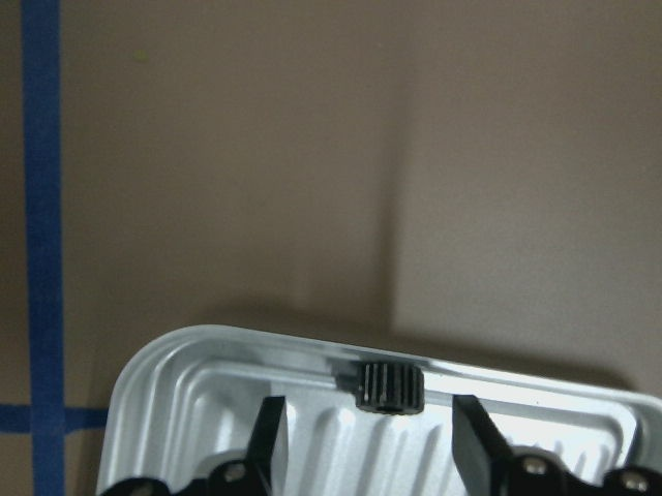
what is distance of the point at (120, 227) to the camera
14 cm
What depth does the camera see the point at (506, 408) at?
17 cm
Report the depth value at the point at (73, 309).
15 cm
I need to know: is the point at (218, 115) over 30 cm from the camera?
Nope
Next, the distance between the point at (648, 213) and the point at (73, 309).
19 cm
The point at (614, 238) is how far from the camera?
17 cm
